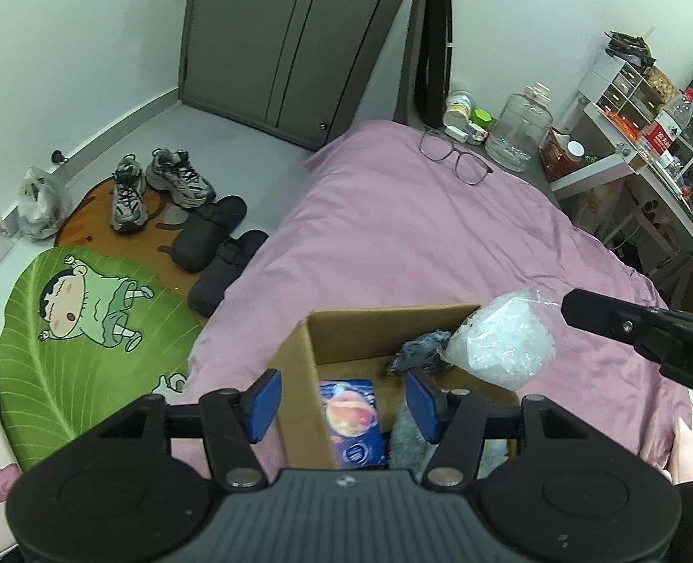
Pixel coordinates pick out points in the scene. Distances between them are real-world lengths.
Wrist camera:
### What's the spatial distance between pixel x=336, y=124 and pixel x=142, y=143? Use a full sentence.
As the crow flies, pixel x=336, y=124 to pixel x=142, y=143 is 74.3 centimetres.

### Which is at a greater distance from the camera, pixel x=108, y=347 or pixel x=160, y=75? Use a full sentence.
Comparing pixel x=108, y=347 with pixel x=160, y=75, the object at greater depth is pixel x=160, y=75.

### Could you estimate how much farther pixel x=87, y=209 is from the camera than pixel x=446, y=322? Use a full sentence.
In this image, pixel x=87, y=209 is behind pixel x=446, y=322 by roughly 54.0 centimetres.

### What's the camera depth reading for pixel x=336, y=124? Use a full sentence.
The distance between the camera and pixel x=336, y=124 comes out to 120.1 centimetres.

